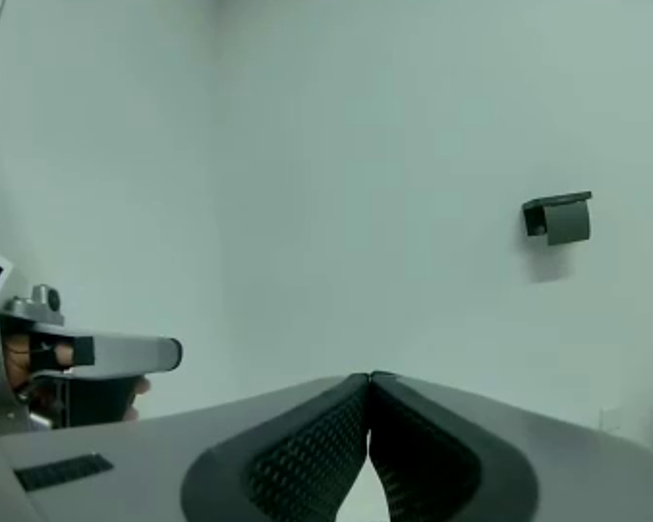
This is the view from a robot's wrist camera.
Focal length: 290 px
The distance from the camera to the spot at column 155, row 99 is 833 millimeters.
The spot at column 460, row 72 lies at roughly 746 millimeters from the camera.
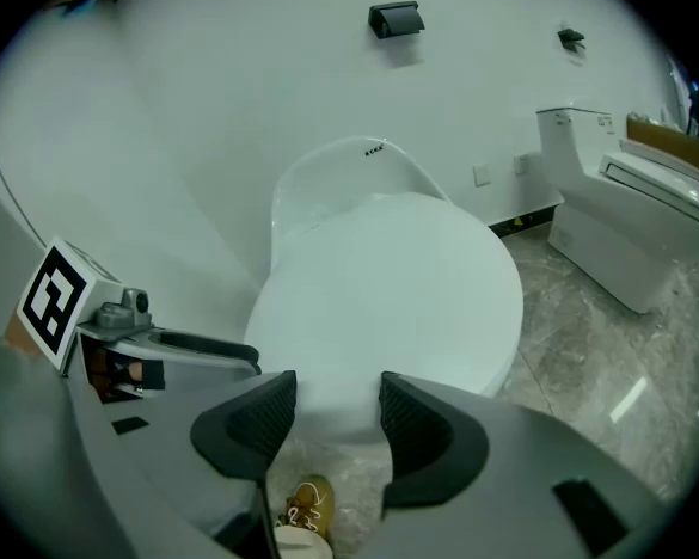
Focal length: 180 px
The distance from the camera to the spot at column 434, row 157 is 609 millimeters.
The spot at column 284, row 124 lies at roughly 541 millimeters from the camera.
